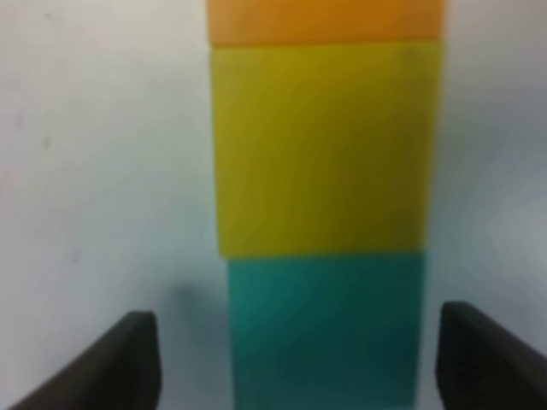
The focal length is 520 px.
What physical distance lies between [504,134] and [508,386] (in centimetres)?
7.2

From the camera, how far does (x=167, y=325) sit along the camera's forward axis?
14.1 centimetres

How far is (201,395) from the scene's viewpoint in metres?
0.148

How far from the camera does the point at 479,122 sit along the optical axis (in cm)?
13.6

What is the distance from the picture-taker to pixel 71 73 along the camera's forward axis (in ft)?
0.408

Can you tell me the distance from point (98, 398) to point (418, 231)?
9.0cm

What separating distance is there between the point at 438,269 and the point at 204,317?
65mm

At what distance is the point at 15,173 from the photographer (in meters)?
0.129

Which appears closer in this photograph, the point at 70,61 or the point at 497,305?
the point at 70,61

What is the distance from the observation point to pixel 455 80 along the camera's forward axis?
133mm

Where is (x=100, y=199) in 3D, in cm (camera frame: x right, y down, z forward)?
(-4.4, -0.2, 13.3)

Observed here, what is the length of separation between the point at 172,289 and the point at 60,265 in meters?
0.029

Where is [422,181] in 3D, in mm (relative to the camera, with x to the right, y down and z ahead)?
(39, -6, 137)

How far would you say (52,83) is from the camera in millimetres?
125

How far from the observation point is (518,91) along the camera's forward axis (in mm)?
135

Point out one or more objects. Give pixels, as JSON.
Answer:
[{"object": "teal block", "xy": [324, 330]}]

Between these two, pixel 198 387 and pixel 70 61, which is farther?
pixel 198 387
